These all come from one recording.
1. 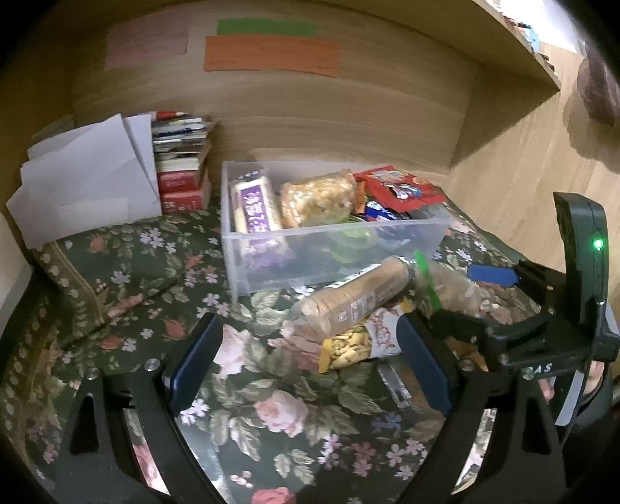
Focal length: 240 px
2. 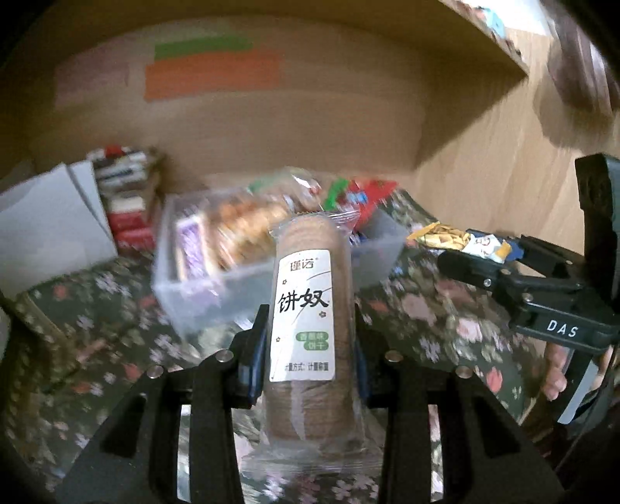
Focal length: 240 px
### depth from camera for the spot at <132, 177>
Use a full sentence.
The camera's distance to the spot at <132, 177> comes out to 8.2 inches.

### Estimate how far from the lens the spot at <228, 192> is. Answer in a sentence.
The distance from the camera to the spot at <228, 192> is 11.3 inches.

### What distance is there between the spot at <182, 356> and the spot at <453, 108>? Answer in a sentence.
The spot at <182, 356> and the spot at <453, 108> are 22.0 inches apart.

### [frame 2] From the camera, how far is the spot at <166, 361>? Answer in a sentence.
The estimated depth of the spot at <166, 361> from the camera is 6.8 inches.

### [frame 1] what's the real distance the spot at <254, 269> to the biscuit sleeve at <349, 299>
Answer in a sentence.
The segment joining the spot at <254, 269> and the biscuit sleeve at <349, 299> has a length of 3.2 inches.

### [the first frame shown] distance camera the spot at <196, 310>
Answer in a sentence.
The distance from the camera to the spot at <196, 310> is 7.6 inches.

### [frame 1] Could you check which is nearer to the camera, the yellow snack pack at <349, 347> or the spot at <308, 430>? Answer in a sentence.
In the depth comparison of the yellow snack pack at <349, 347> and the spot at <308, 430>, the closer one is the spot at <308, 430>.

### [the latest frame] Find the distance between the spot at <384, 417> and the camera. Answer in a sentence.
The camera is separated from the spot at <384, 417> by 6.0 inches.

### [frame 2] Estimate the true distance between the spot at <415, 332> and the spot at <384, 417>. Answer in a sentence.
The vector from the spot at <415, 332> to the spot at <384, 417> has a length of 3.9 inches.

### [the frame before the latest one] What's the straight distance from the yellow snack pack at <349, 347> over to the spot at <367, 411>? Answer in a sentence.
The direct distance between the yellow snack pack at <349, 347> and the spot at <367, 411> works out to 2.0 inches.

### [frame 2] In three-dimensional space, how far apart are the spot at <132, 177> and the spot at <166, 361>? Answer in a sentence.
As the crow flies, the spot at <132, 177> to the spot at <166, 361> is 8.0 inches.

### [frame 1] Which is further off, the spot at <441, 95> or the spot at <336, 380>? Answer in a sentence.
As for the spot at <441, 95> and the spot at <336, 380>, the farther away is the spot at <441, 95>.

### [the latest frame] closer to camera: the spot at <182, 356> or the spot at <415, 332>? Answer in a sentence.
Weighing the spot at <182, 356> against the spot at <415, 332> for camera distance, the nearer is the spot at <182, 356>.

